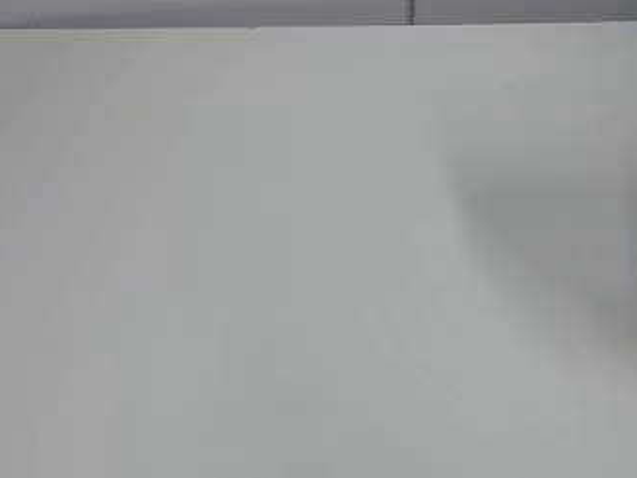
Prompt: Depth estimate for point [377, 78], please. Measure in cm. Roughly is fine.
Response: 66

Prompt: Find the distance between point [232, 102] and the camera. Measure in cm. Roughly is fine.
Response: 64

Prompt: Check whether the distance from the camera to point [220, 383] exceeds 20 centimetres. Return a boolean.
Response: true

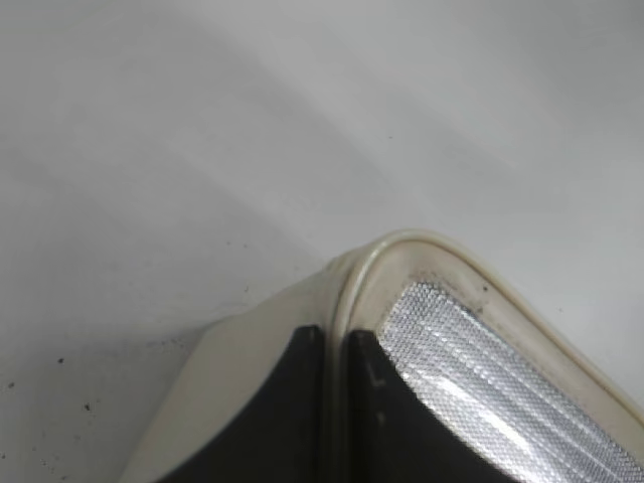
Prompt: Depth estimate for point [386, 122], please. Measure in cm. Roughly is fine.
Response: 31

Prompt: Find the distance between point [60, 346] and the camera. Measure in cm. Roughly is fine.
Response: 21

Prompt: Check whether the distance from the camera to point [433, 95] exceeds 20 centimetres. Return a boolean.
Response: true

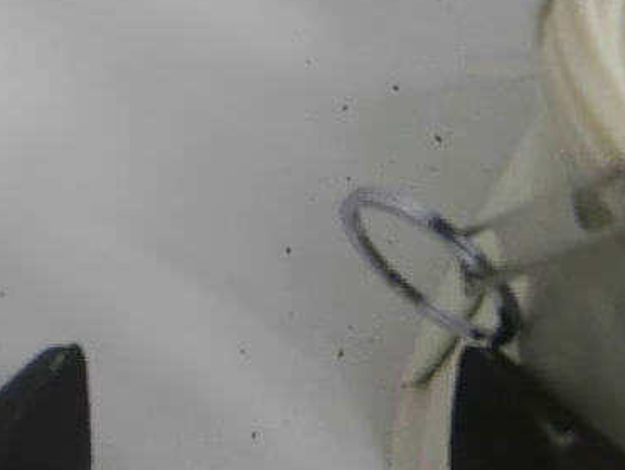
Prompt: Depth estimate for point [78, 364], please. Measure in cm. Roughly is fine.
Response: 11

Prompt: Find the distance between point [108, 219] and the camera. Measure in cm. Roughly is fine.
Response: 24

Prompt: Check whether the distance from the camera to point [93, 221] exceeds 40 centimetres. Return a boolean.
Response: false

